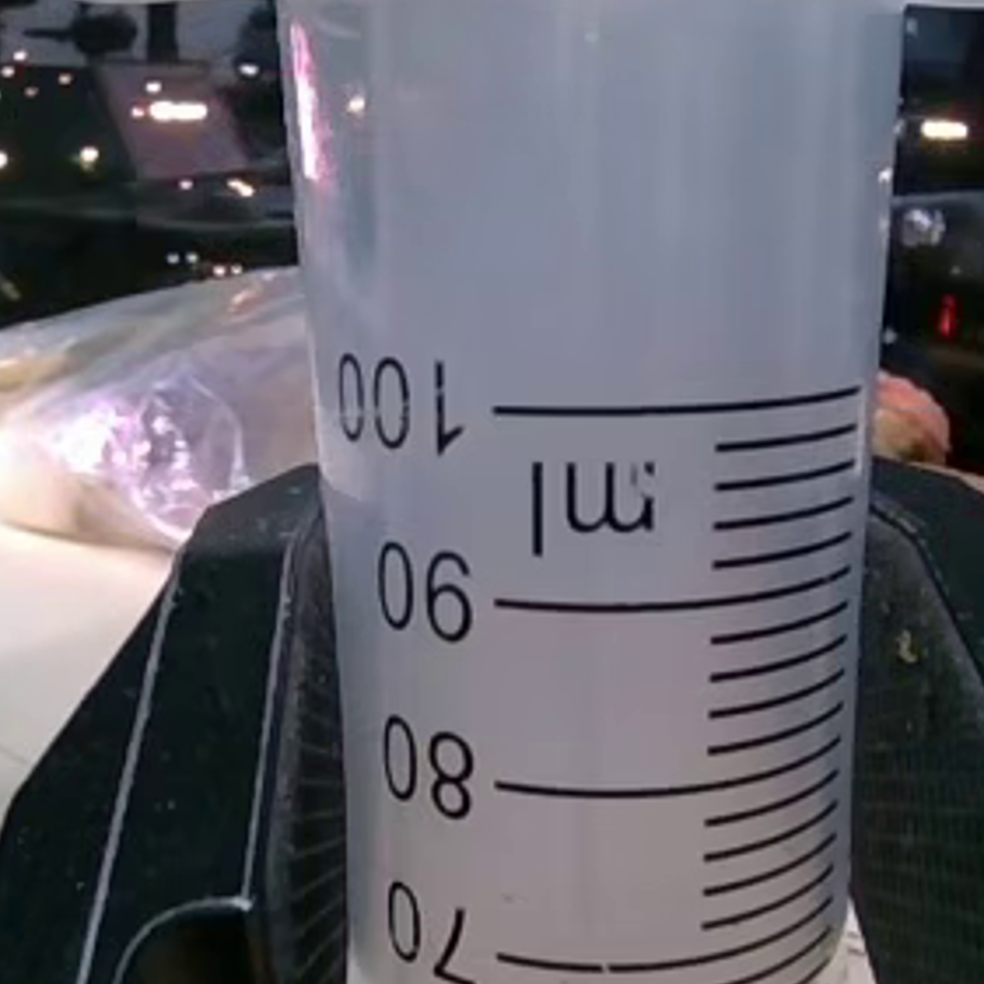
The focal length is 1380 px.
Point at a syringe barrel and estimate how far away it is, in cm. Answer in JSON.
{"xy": [593, 75], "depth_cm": 6.6}
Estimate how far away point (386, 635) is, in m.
0.08
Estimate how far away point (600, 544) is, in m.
0.07
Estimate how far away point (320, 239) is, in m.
0.08
